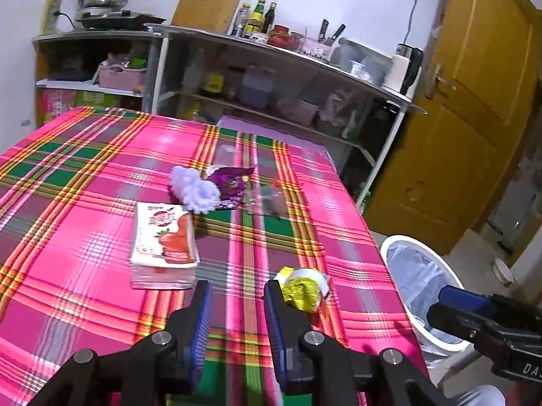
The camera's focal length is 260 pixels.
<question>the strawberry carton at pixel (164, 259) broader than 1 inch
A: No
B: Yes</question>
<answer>B</answer>
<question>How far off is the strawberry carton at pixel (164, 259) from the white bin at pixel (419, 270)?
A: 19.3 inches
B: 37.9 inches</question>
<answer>A</answer>
